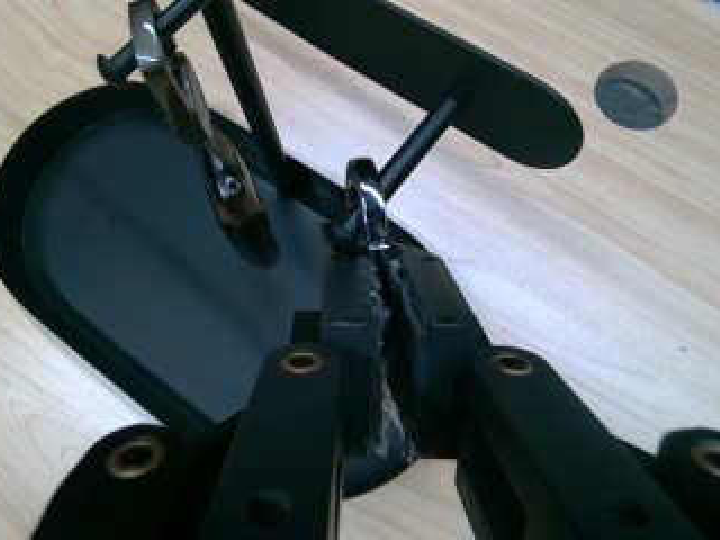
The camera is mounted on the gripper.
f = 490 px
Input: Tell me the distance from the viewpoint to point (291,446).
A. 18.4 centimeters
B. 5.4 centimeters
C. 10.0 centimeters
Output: B.
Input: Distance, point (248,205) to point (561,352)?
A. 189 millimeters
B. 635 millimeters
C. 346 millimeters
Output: A.
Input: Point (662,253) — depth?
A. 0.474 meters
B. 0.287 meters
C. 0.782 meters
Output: B.
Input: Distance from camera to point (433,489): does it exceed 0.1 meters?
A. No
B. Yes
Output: B.
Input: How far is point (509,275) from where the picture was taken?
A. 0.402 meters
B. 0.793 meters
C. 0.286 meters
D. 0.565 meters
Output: C.
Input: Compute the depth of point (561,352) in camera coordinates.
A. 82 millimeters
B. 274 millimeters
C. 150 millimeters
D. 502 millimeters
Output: B.
